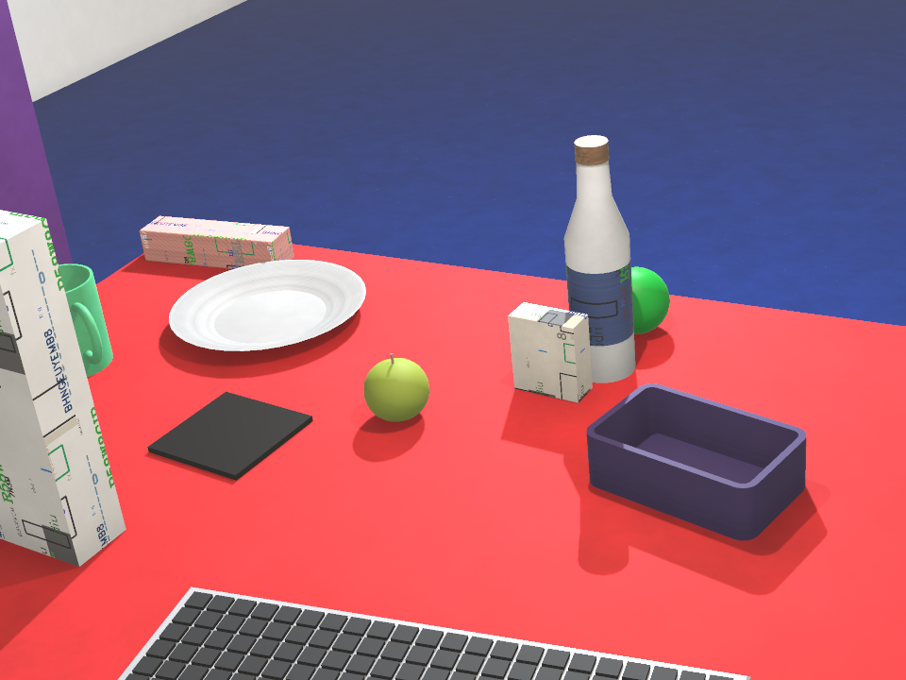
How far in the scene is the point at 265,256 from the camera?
1.628 meters

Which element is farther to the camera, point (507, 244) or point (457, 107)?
point (457, 107)

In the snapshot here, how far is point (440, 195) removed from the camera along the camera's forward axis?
344.5 cm

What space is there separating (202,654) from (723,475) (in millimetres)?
451

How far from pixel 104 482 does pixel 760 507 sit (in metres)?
0.532

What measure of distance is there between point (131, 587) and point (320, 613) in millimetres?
177

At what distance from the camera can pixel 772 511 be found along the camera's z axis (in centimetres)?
112.5

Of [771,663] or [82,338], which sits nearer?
[771,663]

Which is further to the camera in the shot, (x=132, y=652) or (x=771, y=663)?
(x=132, y=652)

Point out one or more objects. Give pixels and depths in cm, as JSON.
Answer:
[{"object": "box", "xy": [550, 351], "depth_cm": 130.6}, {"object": "tile", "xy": [230, 434], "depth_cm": 131.9}]

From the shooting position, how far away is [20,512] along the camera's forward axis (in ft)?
3.868

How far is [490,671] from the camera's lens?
0.985 metres

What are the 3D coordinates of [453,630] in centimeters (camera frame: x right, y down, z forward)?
(0.0, 21.0, 103.1)

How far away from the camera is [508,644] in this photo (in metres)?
1.007

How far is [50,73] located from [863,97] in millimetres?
2472

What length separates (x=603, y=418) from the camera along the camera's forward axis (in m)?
1.196

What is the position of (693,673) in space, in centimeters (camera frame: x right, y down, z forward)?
(16.2, 22.6, 96.2)

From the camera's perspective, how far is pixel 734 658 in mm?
996
